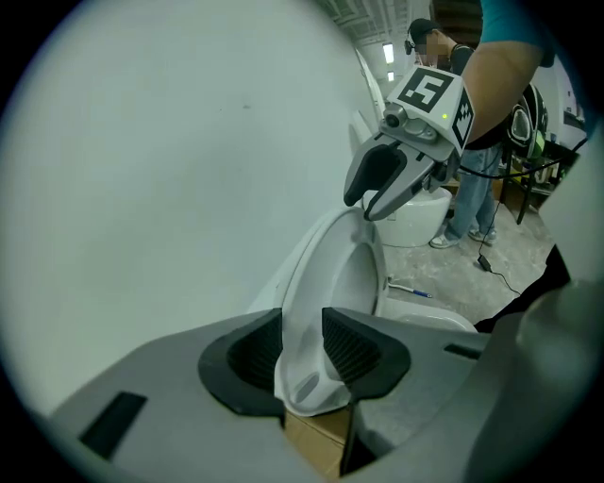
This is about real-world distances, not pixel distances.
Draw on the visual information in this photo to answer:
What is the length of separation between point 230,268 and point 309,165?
1.347 ft

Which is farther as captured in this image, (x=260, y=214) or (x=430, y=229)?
(x=430, y=229)

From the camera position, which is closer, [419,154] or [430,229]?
[419,154]

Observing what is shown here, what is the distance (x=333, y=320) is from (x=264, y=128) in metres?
0.426

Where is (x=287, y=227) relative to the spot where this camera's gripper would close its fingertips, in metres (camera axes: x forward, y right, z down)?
(0.310, -0.055, -0.090)

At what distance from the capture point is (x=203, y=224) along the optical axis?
0.240 metres

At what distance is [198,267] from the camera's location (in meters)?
0.239

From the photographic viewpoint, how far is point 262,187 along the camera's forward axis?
336mm

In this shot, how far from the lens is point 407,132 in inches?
4.64

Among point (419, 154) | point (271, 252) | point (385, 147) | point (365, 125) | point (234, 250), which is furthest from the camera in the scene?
point (365, 125)

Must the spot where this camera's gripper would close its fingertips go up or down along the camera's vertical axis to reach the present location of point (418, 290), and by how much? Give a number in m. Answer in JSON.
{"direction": "down", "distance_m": 0.260}

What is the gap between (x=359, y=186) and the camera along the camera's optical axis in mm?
181

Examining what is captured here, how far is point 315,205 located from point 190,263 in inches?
16.97

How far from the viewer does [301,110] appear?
39.8 cm

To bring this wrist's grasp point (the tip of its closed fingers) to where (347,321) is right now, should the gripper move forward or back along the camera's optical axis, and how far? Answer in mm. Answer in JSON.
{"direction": "back", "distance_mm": 36}

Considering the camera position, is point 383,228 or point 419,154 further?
point 383,228

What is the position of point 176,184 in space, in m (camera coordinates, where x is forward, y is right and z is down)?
(0.191, -0.220, -0.098)

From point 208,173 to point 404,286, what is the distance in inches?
42.80

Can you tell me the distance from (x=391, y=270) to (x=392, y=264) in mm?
54

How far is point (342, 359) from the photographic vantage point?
0.071m

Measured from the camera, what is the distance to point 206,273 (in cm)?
25.2

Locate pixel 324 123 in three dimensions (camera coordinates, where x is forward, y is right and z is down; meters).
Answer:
(0.509, 0.090, -0.506)

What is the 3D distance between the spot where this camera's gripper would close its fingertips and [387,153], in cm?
20.6

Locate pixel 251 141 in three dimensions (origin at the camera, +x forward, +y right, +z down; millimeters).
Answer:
(289, -123, -234)

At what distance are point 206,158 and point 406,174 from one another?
1.071ft

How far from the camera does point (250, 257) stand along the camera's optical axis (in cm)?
33.4

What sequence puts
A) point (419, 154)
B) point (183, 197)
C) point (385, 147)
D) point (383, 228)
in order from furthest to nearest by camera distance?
point (383, 228), point (183, 197), point (385, 147), point (419, 154)
